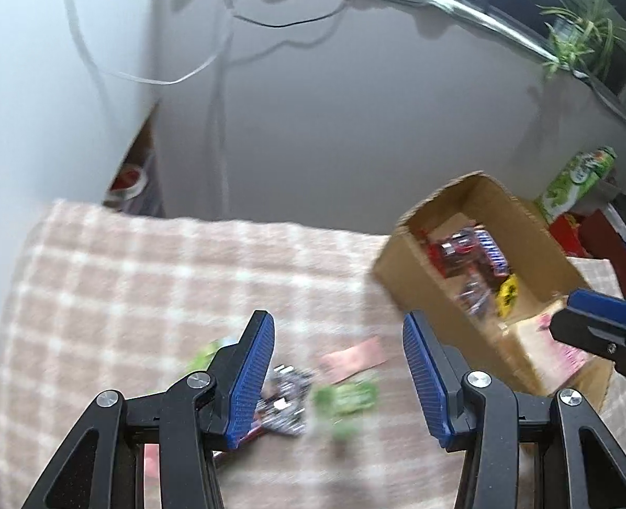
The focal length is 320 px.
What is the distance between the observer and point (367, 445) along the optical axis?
0.662 feet

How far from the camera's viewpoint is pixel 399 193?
82.2 cm

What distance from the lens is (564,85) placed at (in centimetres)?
50.8

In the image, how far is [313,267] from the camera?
0.273 m

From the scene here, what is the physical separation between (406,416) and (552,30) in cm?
71.4

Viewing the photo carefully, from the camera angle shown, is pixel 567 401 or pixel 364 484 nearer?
pixel 567 401

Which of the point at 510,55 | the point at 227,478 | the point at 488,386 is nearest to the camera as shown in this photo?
the point at 488,386

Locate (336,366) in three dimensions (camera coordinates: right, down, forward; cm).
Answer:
(1.7, 8.3, 22.9)

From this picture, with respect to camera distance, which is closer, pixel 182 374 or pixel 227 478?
pixel 227 478

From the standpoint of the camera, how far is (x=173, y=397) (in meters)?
0.072

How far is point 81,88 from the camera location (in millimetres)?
268

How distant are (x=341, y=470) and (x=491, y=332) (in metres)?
0.187

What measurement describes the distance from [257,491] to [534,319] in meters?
0.273

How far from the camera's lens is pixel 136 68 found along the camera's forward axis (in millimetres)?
404

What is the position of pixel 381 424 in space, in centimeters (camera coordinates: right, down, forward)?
(4.9, 12.8, 21.2)

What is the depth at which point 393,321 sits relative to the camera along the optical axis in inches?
10.33

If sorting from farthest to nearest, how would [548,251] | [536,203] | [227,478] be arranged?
1. [536,203]
2. [548,251]
3. [227,478]

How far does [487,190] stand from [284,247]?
231mm

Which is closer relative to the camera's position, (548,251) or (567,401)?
(567,401)

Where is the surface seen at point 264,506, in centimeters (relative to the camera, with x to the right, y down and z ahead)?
(-3.6, 16.8, 16.4)

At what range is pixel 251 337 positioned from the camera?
102 mm

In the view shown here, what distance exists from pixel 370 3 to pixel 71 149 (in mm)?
508

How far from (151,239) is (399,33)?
0.529 meters
